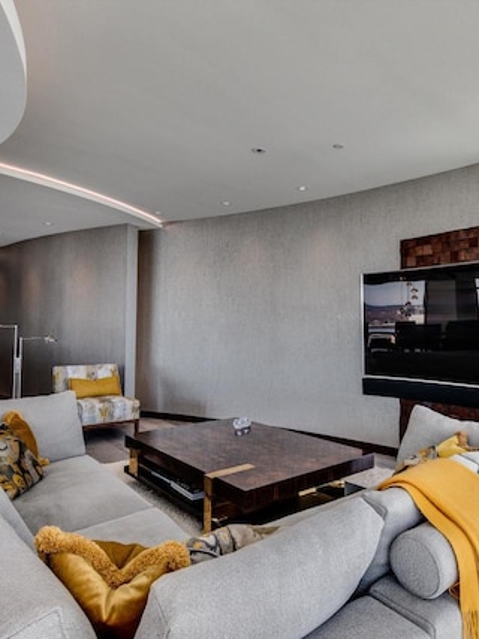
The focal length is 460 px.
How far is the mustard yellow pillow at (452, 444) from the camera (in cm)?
223.4
